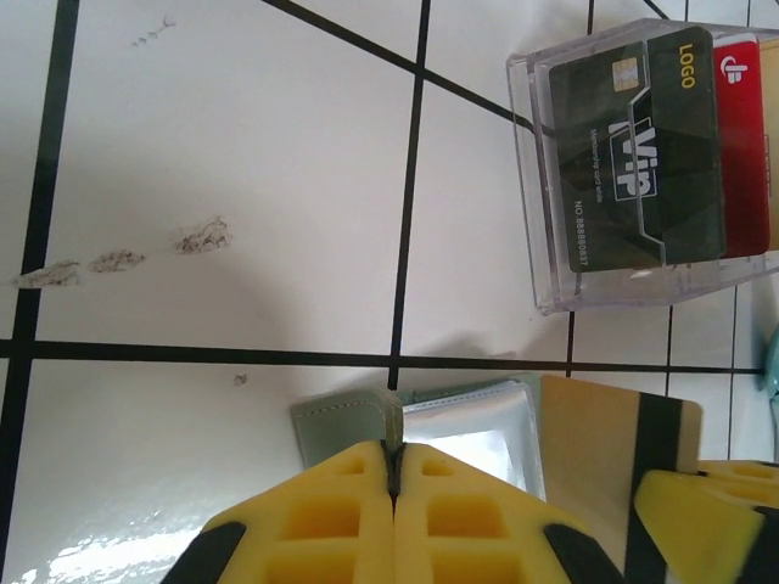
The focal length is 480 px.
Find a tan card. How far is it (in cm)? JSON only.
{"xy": [597, 438], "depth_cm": 17.0}
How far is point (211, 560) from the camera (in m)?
0.056
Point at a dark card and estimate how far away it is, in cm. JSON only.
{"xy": [634, 146], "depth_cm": 18.5}
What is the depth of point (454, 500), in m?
0.070
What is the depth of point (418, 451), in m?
0.087
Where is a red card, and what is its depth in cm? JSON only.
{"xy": [745, 146], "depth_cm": 19.2}
